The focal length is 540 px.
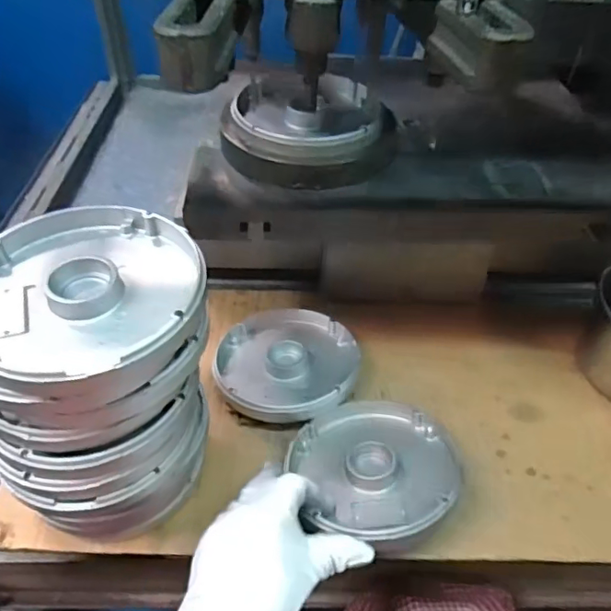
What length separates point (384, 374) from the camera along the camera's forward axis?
1.830 ft

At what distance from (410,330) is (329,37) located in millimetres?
379

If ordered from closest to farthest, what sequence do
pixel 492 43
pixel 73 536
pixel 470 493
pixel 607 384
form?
pixel 492 43 < pixel 73 536 < pixel 470 493 < pixel 607 384

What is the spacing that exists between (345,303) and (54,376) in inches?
15.64

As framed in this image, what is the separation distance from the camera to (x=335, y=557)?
376mm

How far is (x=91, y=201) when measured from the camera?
100.1 centimetres

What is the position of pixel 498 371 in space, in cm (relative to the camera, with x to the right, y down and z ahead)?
(20.4, 7.0, 57.3)

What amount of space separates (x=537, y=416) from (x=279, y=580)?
1.002ft

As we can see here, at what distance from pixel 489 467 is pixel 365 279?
223 millimetres

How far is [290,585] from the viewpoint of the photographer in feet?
1.136

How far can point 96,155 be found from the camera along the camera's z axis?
3.613 feet

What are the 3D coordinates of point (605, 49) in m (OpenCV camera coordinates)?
(0.605, -0.516, 1.092)

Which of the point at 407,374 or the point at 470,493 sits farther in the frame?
the point at 407,374

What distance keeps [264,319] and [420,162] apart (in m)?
0.227

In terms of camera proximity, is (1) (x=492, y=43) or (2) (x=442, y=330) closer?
(1) (x=492, y=43)

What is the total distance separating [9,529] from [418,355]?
40.7 centimetres

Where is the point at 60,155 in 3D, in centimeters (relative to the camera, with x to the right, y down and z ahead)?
(-46.2, -28.2, 102.1)

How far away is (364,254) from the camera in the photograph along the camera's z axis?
557mm

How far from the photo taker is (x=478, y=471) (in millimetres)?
480

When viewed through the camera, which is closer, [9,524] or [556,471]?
[9,524]

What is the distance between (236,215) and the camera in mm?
469

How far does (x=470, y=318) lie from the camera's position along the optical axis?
64.1cm

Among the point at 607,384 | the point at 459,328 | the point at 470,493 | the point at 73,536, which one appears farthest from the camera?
the point at 459,328
